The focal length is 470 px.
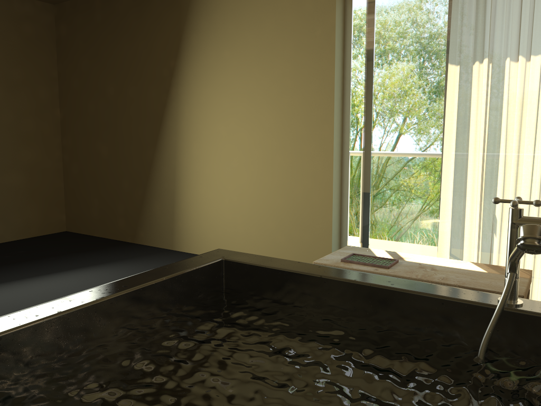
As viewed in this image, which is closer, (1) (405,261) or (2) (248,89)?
(1) (405,261)

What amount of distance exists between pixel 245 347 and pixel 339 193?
281cm

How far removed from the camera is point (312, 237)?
152 inches

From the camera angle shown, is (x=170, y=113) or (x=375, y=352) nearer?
(x=375, y=352)

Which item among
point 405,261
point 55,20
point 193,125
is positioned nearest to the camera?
point 405,261

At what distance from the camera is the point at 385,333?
120 centimetres

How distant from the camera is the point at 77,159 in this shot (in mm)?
5472

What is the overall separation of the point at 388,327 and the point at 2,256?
4.40 m

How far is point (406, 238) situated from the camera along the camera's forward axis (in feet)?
11.9

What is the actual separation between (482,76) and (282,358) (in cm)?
263

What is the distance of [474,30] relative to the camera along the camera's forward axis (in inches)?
119

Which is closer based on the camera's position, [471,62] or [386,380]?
[386,380]

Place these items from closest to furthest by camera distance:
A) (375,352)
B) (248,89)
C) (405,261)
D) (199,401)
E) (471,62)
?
(199,401) < (375,352) < (405,261) < (471,62) < (248,89)

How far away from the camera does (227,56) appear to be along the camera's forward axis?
415 cm

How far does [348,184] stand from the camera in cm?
382

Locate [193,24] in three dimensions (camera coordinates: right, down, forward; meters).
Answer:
(-0.71, -1.58, 4.32)

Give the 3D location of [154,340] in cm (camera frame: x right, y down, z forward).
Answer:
(-29, 36, 117)

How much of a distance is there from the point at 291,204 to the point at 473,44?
180 centimetres

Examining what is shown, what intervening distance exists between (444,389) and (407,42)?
3019mm

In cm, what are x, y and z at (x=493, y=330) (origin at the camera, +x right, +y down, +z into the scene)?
(51, 31, 107)

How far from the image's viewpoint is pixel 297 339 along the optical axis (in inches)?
45.9

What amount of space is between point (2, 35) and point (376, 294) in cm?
523

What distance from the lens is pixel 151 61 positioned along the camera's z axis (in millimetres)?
4662
